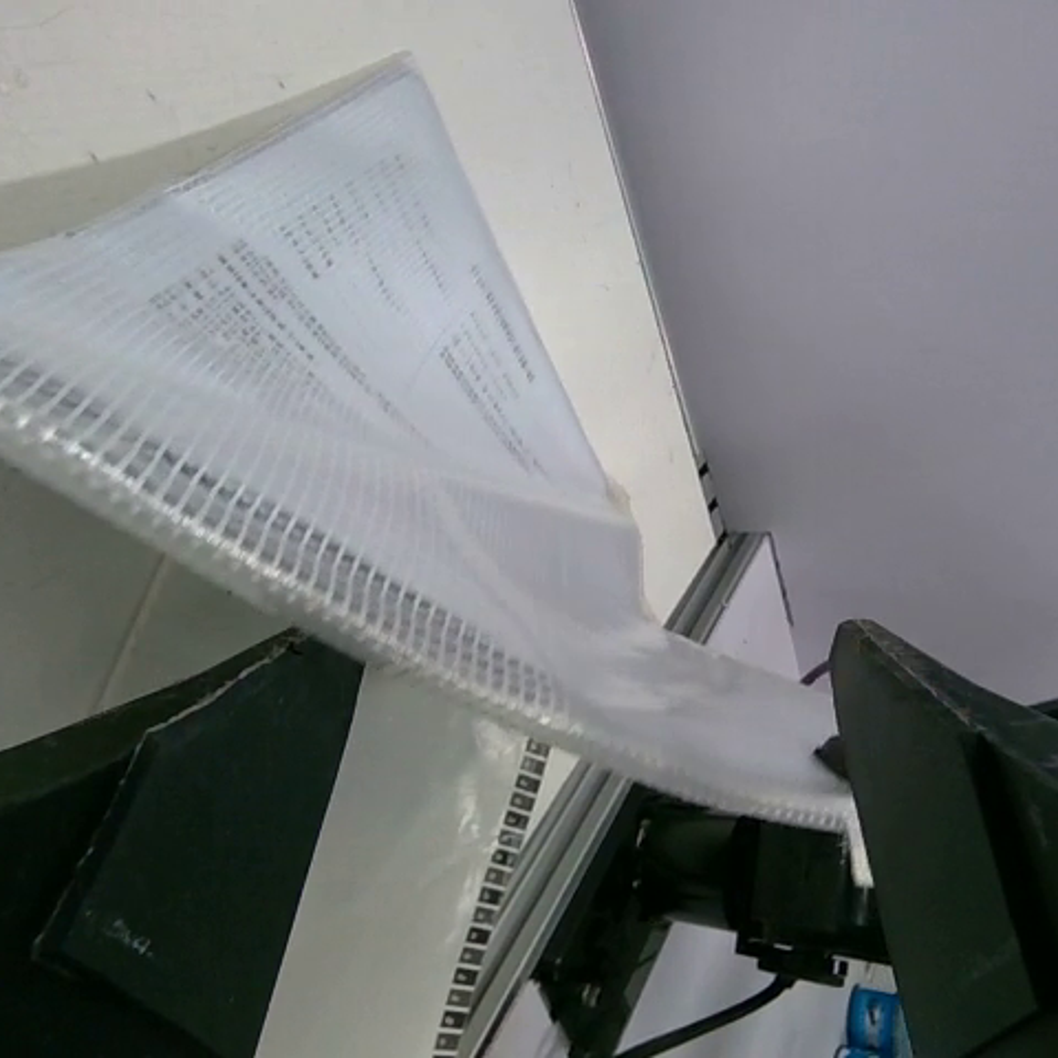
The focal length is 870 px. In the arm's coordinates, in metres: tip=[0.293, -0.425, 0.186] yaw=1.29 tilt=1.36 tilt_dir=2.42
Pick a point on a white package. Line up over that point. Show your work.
White package: pixel (278, 364)
Spot straight below the gripper: (49, 657)
Offset right in the picture: about 0.054 m
Offset up in the picture: about 0.098 m
Picture right, in the arm's axes = (cos(yaw), sin(yaw)) = (cos(1.29), sin(1.29)) = (0.277, 0.961)
Picture up, in the arm's axes = (-sin(yaw), cos(yaw)) = (-0.961, 0.277)
Move = offset right * picture right + offset up * picture up = 0.054 * (0.277, 0.961) + 0.098 * (-0.961, 0.277) = (-0.079, 0.079) m
New position = tip + move = (0.293, -0.425) + (-0.079, 0.079) = (0.214, -0.346) m
Distance to move = sqrt((-0.079)^2 + 0.079^2) = 0.112 m
Lined up before moving (within 0.02 m)? 0.112 >= 0.02, so no
